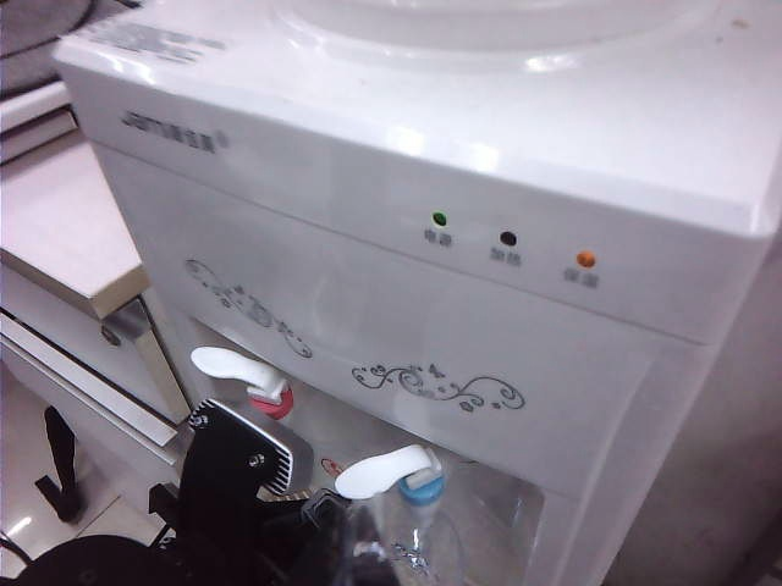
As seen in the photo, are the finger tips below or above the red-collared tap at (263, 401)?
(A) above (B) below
(B) below
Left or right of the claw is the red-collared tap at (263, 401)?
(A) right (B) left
(B) left
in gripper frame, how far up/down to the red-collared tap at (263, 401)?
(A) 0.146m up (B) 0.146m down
(B) 0.146m down
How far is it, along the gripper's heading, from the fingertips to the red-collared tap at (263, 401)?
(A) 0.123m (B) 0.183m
(B) 0.183m
